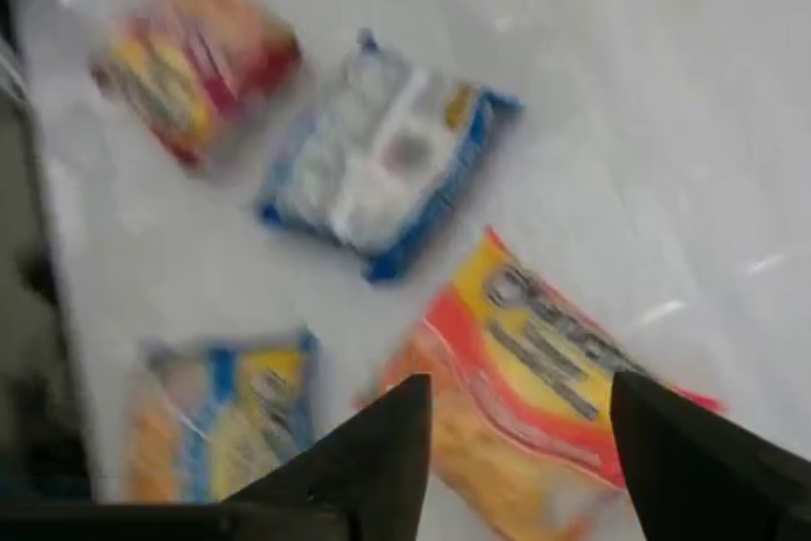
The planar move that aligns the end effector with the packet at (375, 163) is 6.2cm to the left and 2.3cm up.
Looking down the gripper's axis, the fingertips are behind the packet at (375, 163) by 20.8cm.
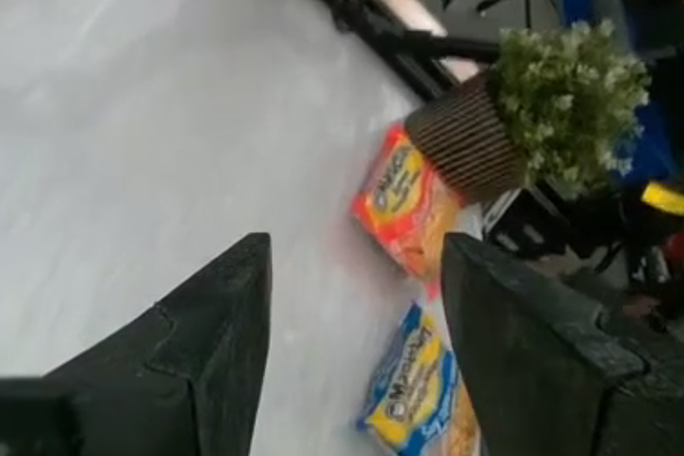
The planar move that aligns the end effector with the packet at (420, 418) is 7.8cm to the right and 29.0cm down.
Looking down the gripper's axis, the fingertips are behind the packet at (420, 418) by 26.5cm.
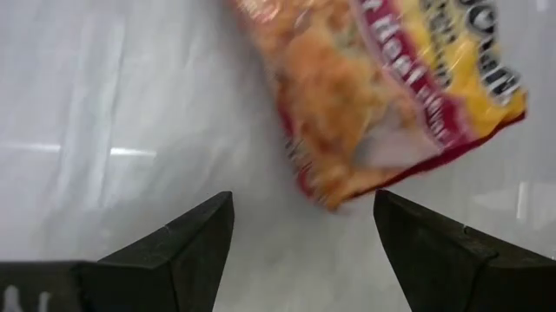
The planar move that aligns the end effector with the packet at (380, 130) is 2.6cm to the right and 3.1cm up.
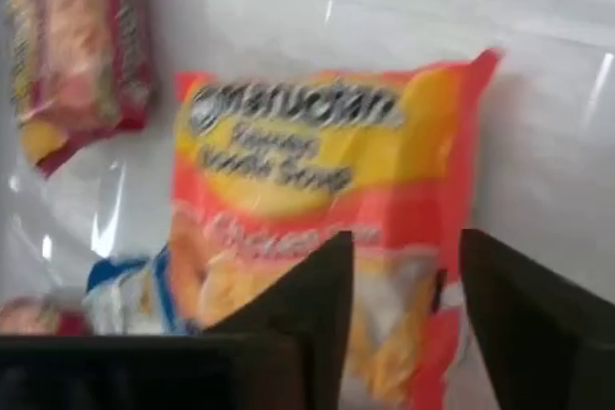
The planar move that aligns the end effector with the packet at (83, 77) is 14.9cm to the left and 2.6cm up.
